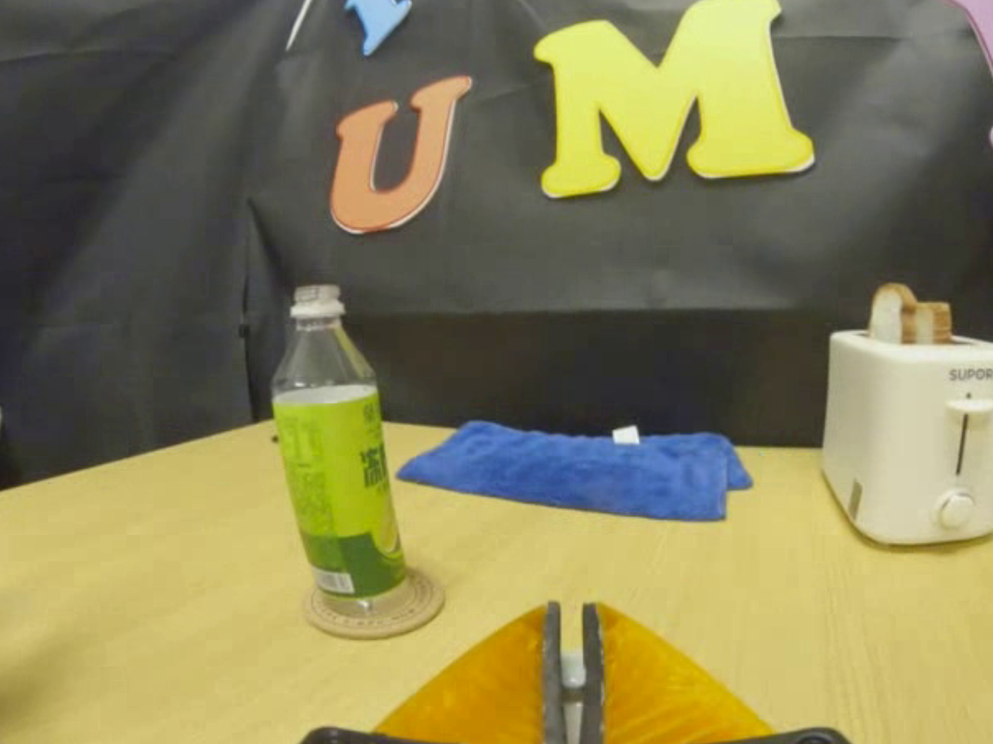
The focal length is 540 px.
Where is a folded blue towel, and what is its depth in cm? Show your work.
Location: (575, 471)
Endpoints: (410, 459), (751, 481)
Size in the image = √((751 − 410)² + (481 − 459)²) = 342 px
True size ≈ 35.7 cm
Depth = focal length × true size / size in the image = 540 × 35.7 / 342 = 56.4 cm
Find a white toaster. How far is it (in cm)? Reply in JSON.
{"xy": [921, 438], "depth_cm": 32.0}
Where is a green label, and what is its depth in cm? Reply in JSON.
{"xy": [336, 463], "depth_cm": 25.9}
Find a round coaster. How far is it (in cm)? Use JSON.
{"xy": [417, 604], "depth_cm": 29.2}
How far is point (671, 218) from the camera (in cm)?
62.5
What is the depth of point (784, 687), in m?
0.208
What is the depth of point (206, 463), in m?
0.615
